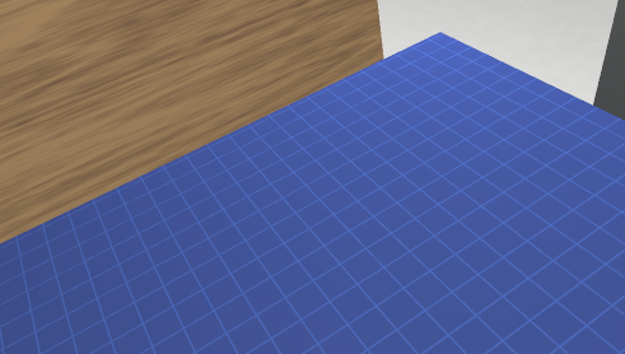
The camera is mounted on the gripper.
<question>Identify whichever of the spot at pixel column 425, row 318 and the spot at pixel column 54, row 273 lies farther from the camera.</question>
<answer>The spot at pixel column 54, row 273</answer>
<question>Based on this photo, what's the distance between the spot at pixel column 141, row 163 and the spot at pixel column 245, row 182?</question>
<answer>Around 8.5 in</answer>
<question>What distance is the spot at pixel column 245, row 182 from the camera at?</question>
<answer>Around 15.2 in</answer>
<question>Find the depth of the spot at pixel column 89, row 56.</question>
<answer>Around 18.9 in</answer>
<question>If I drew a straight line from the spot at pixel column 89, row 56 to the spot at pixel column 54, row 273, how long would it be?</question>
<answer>Around 8.5 in</answer>
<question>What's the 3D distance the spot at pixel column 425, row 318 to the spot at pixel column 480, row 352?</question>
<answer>Around 1.3 in</answer>
